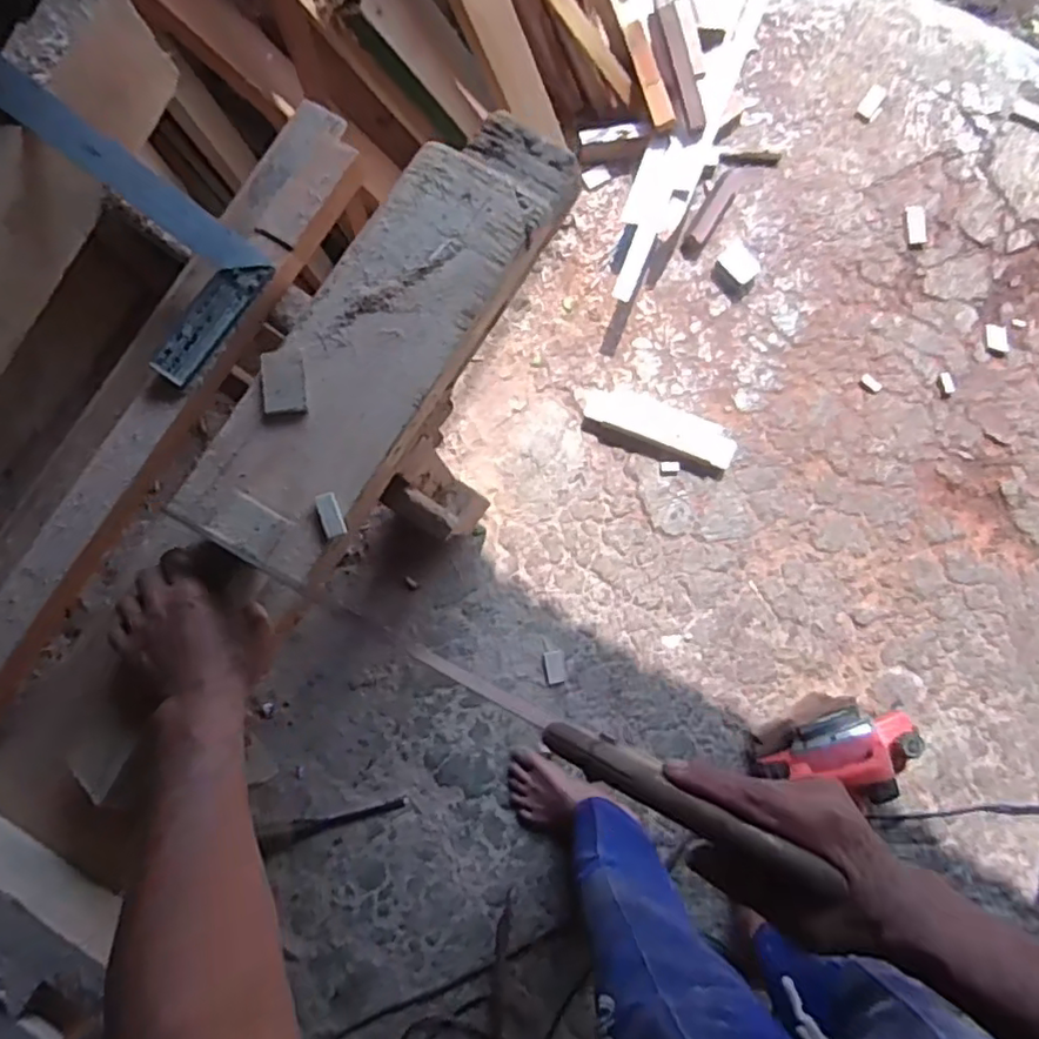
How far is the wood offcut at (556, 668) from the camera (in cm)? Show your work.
Endpoints: (551, 650), (557, 686)
Real span ≈ 6.5 cm
Apparent span = √((557 − 551)² + (686 − 650)²) = 36 px
Focal length ≈ 720 px
Distance from the camera = focal length × real span / apparent span = 720 × 6.5 / 36 = 130.0 cm
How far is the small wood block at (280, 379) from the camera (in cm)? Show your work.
Endpoints: (282, 349), (282, 417)
Real span ≈ 5.9 cm
Apparent span = 417 − 349 = 68 px
Distance from the camera = focal length × real span / apparent span = 720 × 5.9 / 68 = 62.5 cm
